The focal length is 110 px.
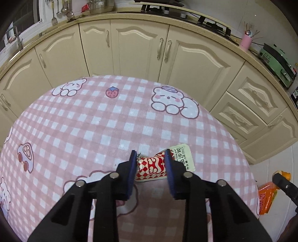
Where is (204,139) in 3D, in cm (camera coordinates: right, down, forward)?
(7.6, 2.1, 14.7)

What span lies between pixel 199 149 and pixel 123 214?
0.121 metres

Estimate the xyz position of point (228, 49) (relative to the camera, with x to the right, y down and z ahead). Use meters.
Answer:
(0.357, -0.342, 0.345)

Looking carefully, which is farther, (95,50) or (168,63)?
(95,50)

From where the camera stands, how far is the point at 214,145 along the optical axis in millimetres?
143

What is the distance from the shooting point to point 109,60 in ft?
2.545

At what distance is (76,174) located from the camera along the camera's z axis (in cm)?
10.6

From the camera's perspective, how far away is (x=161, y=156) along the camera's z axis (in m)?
0.120

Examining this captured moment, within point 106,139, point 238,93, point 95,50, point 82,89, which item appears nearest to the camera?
point 106,139

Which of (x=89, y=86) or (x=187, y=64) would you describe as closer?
(x=89, y=86)

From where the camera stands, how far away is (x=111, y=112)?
0.504ft

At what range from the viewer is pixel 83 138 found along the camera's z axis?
0.130 meters

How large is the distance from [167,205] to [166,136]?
0.278 ft

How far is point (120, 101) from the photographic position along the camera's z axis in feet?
0.541

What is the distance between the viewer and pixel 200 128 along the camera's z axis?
15.5cm

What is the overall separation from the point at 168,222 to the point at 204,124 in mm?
142

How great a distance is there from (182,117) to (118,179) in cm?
12.1
